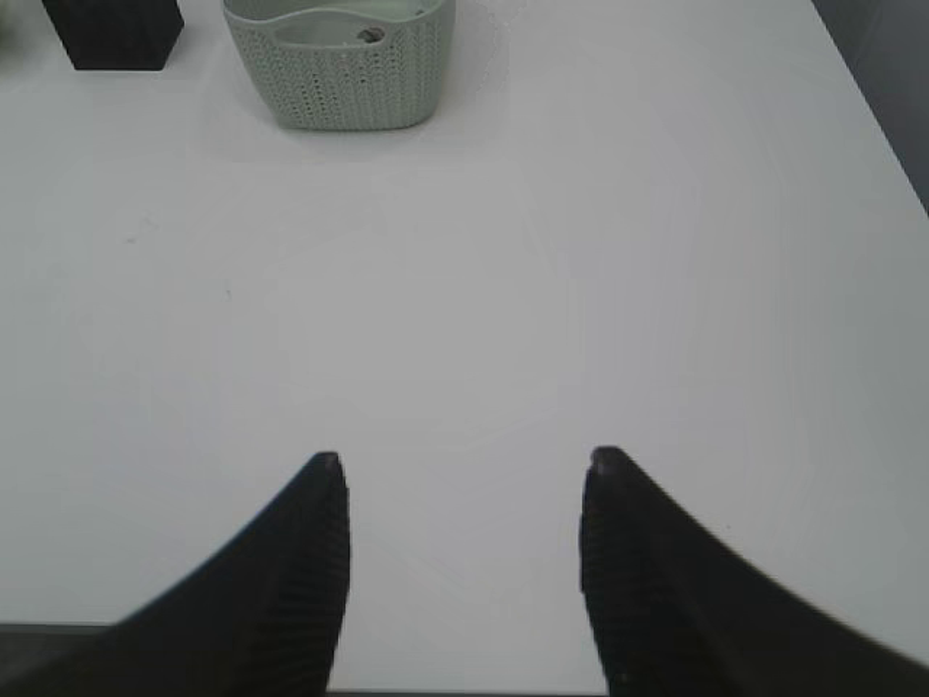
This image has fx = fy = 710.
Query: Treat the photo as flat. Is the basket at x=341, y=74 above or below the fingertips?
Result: above
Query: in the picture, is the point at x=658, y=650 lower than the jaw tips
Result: yes
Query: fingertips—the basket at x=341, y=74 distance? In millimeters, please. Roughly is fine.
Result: ~408 millimeters
